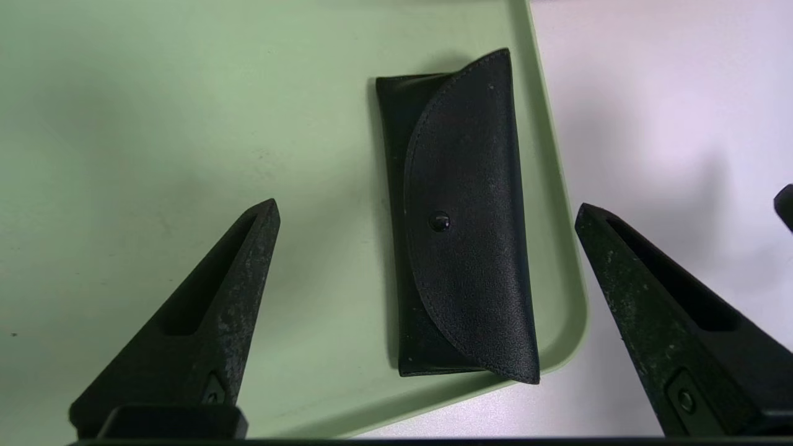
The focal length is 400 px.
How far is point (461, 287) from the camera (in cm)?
19.8
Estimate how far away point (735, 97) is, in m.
0.30
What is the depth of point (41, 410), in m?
0.18
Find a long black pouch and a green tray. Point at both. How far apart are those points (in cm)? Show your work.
Long black pouch: pixel (461, 216), depth: about 19.9 cm
Green tray: pixel (155, 124), depth: about 20.1 cm
Gap across the image: about 16.2 cm
Depth gap = 20.1 - 19.9 = 0.2 cm
Straight-line distance = sqrt(gap across the image^2 + depth gap^2) = sqrt(16.2^2 + 0.2^2) = 16.2 cm
